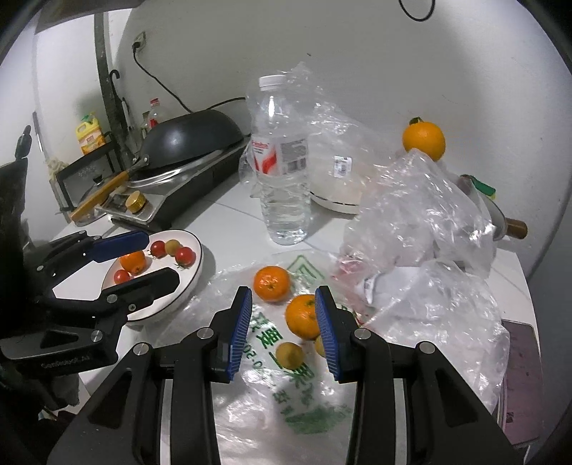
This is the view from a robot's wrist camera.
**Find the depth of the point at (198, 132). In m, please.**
The point at (198, 132) sits about 0.45 m away.

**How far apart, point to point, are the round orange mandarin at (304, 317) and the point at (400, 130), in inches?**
It comes to 19 in.

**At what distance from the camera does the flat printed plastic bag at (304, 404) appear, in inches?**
It's 6 in away.

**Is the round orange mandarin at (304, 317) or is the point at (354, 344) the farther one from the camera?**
The more distant is the round orange mandarin at (304, 317).

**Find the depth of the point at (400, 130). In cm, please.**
Somewhere near 43 cm.

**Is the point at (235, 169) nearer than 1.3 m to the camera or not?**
Yes

